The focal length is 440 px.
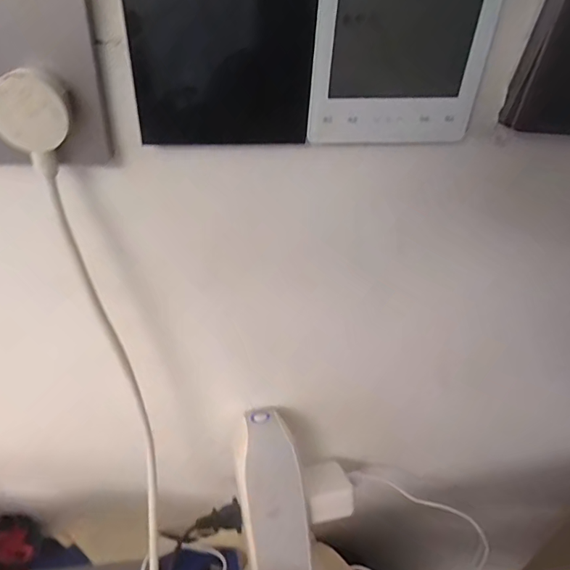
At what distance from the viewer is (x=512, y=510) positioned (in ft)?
1.91

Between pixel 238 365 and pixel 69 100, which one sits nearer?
pixel 69 100

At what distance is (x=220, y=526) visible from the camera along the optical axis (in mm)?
400

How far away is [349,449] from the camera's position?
1.491 feet

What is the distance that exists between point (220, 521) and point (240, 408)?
0.10 metres

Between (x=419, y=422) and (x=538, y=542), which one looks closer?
(x=419, y=422)

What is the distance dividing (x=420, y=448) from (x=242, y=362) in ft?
0.77

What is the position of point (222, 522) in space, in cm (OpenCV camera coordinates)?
(-5.8, 21.6, 40.1)

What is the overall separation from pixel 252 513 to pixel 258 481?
0.03 metres

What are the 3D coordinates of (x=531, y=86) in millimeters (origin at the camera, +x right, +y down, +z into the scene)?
(107, -87, 200)

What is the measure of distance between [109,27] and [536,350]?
417mm

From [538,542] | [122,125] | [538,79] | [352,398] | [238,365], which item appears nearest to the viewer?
[538,79]

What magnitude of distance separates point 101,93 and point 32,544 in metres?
0.52

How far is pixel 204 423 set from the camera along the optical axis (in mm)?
400

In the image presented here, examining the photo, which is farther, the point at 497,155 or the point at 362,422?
the point at 362,422

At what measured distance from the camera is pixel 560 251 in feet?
1.13

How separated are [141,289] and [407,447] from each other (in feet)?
1.07

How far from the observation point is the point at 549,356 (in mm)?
423

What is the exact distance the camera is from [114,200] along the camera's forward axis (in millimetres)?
261

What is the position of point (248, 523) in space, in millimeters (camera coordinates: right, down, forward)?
(-32, 202, 373)

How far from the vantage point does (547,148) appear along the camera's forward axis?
0.26 m

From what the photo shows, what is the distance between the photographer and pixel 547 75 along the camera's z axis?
0.19m

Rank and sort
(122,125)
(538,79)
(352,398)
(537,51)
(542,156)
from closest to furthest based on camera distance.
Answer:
(537,51), (538,79), (122,125), (542,156), (352,398)
